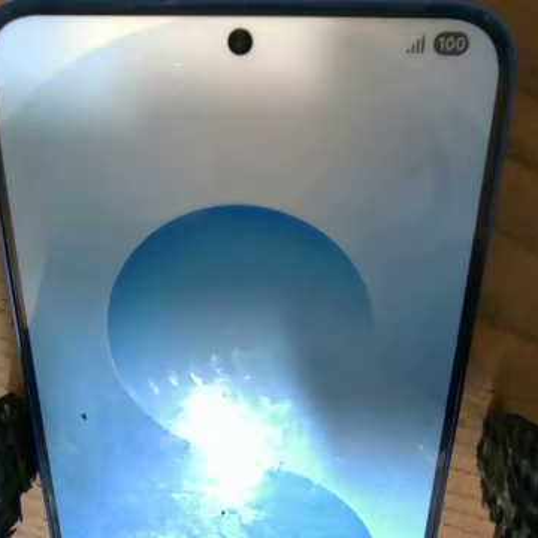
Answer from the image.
<question>how far to the phone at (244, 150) from gripper tips in each direction
Report lengths in mm. Digits only. Count left and down and forward as positive.</question>
<answer>1, -56, 3</answer>
